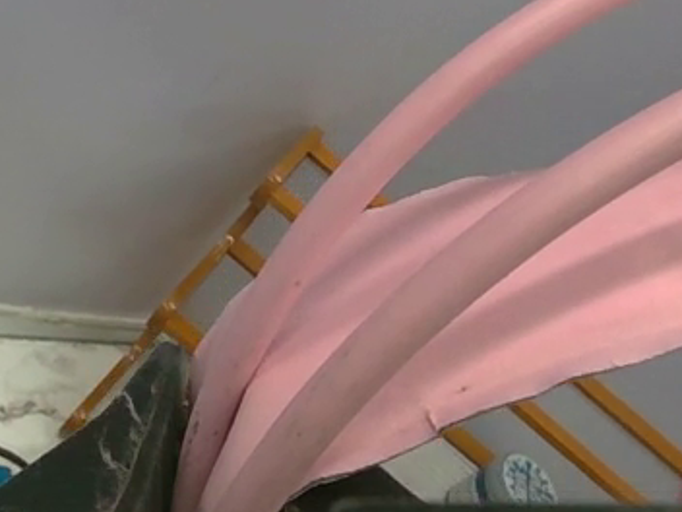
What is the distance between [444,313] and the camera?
0.08m

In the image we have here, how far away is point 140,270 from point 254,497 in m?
0.74

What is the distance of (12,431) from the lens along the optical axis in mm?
704

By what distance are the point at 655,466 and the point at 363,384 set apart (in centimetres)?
74.3

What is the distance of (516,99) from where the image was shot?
2.510 feet

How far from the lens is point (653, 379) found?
36.19 inches

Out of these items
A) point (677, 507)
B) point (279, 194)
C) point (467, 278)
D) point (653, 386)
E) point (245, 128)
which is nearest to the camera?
point (677, 507)

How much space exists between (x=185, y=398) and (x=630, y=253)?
0.06 meters

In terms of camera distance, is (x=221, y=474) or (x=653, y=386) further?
(x=653, y=386)

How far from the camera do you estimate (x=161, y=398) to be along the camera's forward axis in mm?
111

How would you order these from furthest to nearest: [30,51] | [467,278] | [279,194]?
[279,194] > [30,51] > [467,278]

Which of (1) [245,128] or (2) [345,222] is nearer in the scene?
(2) [345,222]

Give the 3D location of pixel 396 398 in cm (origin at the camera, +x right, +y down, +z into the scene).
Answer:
(0.5, 1.5, 8.7)

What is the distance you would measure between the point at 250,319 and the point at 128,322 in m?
0.79

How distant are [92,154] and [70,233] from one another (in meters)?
0.10

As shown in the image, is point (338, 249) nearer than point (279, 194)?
Yes

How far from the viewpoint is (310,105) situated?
68.3cm

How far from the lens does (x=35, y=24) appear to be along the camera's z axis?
53.2cm

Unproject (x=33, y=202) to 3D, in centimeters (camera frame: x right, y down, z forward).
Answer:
(-25.4, -4.4, 67.2)

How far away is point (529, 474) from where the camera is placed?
72.0 cm

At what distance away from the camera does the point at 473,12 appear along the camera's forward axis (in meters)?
0.66

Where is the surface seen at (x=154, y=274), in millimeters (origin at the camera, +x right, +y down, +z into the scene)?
(-185, 18, 810)
